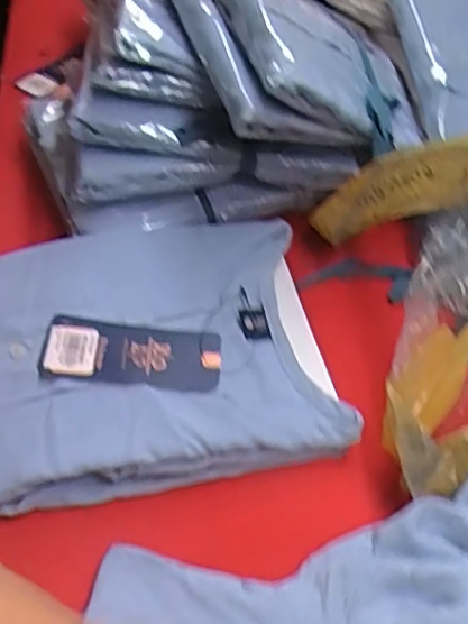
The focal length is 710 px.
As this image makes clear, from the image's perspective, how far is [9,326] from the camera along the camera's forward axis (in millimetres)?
499

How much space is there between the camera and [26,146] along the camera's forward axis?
67.8 centimetres

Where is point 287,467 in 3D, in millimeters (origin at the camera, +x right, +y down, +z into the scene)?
(36, 103, 478)

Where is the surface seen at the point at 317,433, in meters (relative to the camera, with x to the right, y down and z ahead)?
(0.056, 0.082, 0.482)

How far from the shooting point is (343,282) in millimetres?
602

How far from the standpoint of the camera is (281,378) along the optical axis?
1.641 feet

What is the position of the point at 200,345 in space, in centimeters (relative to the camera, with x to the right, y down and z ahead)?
(-2.3, 2.3, 49.8)

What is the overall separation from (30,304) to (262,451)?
0.644ft

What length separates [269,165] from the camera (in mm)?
577

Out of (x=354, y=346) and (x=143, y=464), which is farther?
(x=354, y=346)

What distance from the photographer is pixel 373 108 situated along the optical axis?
53.9 cm

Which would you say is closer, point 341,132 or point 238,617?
point 238,617

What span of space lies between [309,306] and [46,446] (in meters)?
0.26

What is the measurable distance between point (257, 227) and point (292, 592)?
29.8 cm

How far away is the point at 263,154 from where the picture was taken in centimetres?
56.5

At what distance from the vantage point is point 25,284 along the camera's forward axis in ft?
1.74

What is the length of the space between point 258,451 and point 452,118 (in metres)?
0.31

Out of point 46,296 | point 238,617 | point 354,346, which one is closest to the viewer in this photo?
point 238,617

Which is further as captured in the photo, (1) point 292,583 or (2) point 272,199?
(2) point 272,199

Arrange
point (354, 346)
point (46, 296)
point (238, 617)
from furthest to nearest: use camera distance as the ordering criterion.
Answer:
point (354, 346)
point (46, 296)
point (238, 617)

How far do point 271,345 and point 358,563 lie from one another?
0.17 metres

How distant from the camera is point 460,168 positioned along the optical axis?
477mm

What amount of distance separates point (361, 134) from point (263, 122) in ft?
0.33
